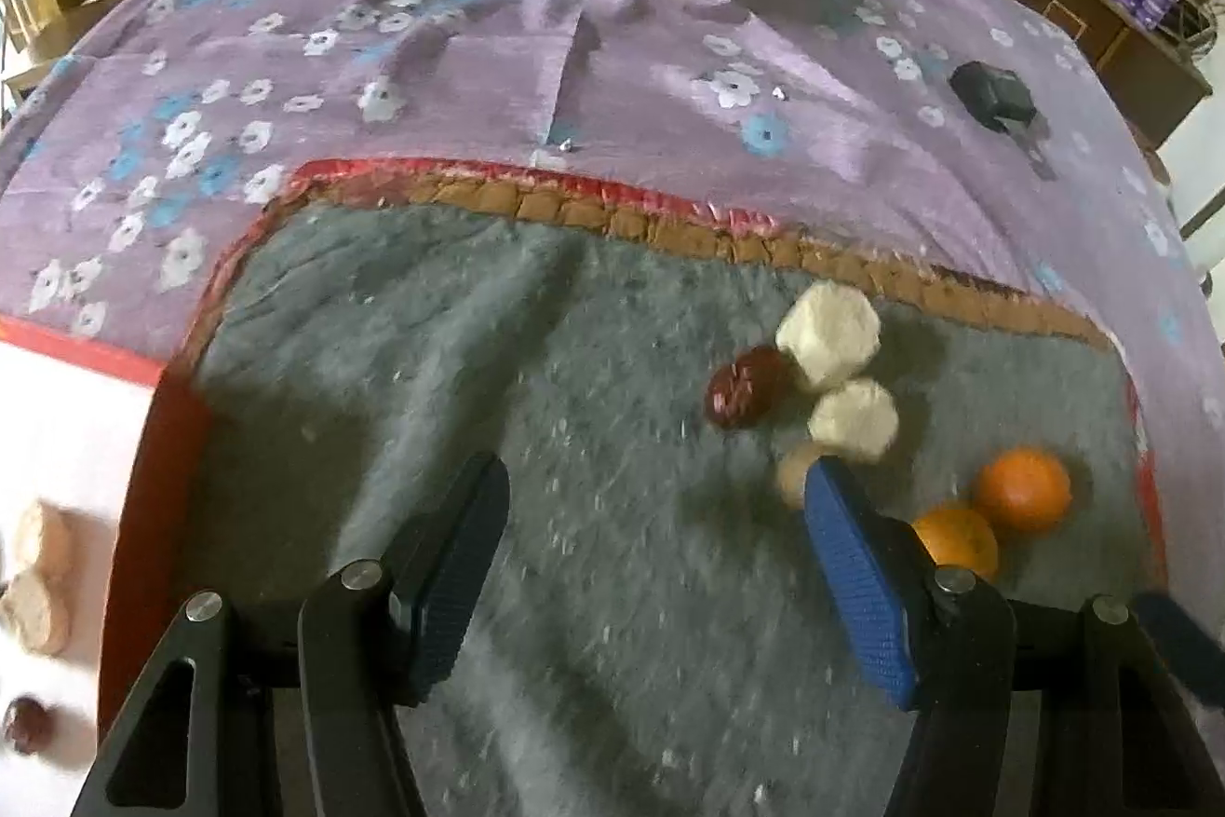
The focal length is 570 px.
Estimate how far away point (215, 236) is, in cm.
17.6
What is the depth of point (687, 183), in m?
0.22
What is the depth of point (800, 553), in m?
0.16
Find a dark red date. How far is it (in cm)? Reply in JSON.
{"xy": [747, 386], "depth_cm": 16.3}
